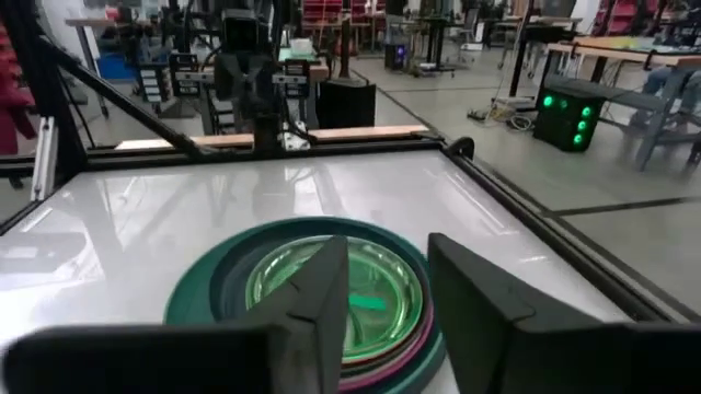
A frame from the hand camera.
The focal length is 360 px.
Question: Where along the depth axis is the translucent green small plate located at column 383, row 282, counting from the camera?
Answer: about 0.35 metres

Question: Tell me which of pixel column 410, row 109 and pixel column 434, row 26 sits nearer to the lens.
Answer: pixel column 410, row 109

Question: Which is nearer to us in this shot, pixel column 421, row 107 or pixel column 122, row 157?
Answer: pixel column 122, row 157

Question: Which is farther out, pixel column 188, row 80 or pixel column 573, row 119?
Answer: pixel column 573, row 119

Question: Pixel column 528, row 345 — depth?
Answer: about 0.05 metres

